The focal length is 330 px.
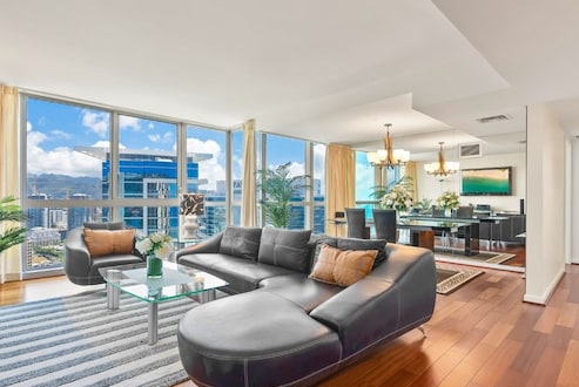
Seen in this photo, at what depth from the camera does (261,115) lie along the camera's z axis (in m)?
5.41

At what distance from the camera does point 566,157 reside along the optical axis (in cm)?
564

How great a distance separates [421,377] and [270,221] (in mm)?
4420

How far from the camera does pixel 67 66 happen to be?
3.41 metres

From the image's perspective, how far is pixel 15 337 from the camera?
251 cm

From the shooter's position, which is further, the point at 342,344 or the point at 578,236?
the point at 578,236

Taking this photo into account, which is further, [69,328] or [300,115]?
[300,115]

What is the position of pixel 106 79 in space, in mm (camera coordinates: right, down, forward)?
(-2123, -1324, 3775)

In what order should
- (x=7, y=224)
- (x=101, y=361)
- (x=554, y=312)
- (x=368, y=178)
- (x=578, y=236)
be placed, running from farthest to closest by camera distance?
(x=368, y=178) → (x=578, y=236) → (x=7, y=224) → (x=554, y=312) → (x=101, y=361)

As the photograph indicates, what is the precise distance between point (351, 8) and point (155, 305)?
2566mm

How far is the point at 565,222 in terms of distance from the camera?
5603 mm

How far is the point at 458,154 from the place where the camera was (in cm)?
813

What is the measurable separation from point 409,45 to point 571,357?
8.72 feet

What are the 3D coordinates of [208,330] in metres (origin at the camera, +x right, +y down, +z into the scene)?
(-0.44, 0.74, 1.76)

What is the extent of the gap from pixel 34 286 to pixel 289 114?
414cm

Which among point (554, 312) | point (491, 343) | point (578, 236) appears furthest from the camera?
point (578, 236)

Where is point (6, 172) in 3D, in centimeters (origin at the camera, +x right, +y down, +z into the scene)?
(-355, -26, 404)

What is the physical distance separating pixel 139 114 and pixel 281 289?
416 cm

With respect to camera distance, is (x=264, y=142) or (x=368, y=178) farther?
(x=368, y=178)

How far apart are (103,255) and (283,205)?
3171mm

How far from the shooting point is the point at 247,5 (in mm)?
2321

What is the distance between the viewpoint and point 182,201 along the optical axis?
17.9 feet

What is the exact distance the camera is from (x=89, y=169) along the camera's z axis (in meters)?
4.91
